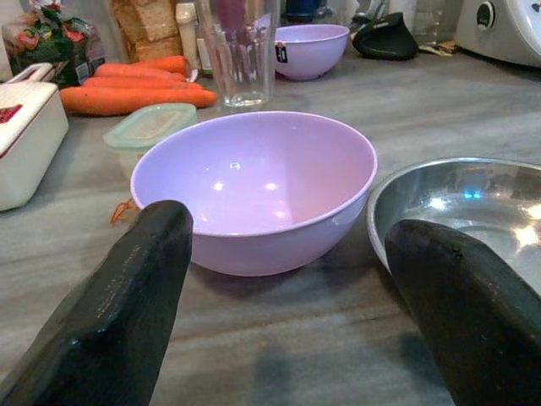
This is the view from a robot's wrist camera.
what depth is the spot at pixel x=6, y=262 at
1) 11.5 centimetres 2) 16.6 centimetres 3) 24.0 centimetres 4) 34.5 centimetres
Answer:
3
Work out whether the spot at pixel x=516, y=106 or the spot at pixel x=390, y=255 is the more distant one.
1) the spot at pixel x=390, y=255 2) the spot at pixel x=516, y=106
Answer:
2
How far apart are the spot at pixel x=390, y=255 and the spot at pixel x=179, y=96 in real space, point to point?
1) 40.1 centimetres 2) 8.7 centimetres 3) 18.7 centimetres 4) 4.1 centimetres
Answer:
1
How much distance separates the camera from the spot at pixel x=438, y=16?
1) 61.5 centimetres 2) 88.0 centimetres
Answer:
1
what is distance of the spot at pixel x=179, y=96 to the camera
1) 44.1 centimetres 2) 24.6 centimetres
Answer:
1
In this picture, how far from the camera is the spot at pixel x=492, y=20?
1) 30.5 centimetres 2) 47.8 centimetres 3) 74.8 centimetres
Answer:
2
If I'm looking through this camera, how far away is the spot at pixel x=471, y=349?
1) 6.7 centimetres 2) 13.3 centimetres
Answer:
1
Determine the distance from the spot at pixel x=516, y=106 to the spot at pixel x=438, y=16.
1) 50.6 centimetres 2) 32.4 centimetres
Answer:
2
